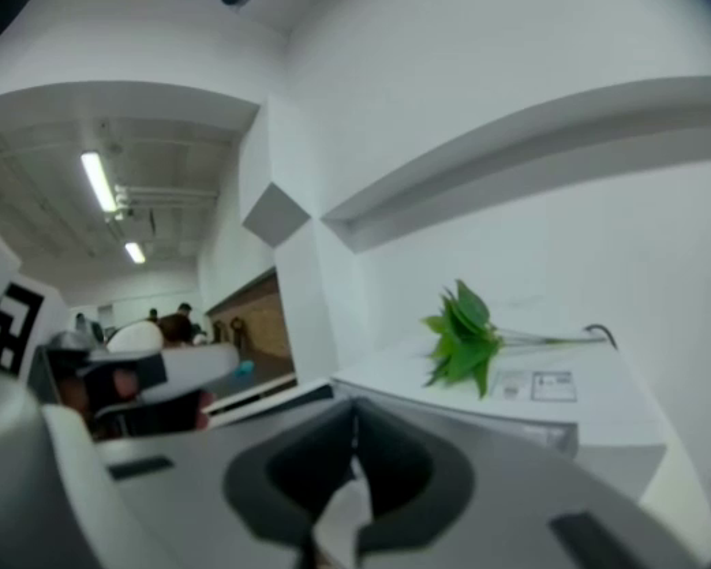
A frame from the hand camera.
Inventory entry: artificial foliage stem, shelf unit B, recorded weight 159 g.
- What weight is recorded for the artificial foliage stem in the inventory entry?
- 159 g
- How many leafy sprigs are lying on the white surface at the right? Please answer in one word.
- One
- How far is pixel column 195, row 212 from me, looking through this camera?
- approximately 272.9 cm
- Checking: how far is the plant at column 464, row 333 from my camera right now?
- approximately 24.6 cm
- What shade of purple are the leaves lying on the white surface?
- The leaves are not purple; they are green.
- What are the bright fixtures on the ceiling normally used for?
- They are normally used to illuminate the room.
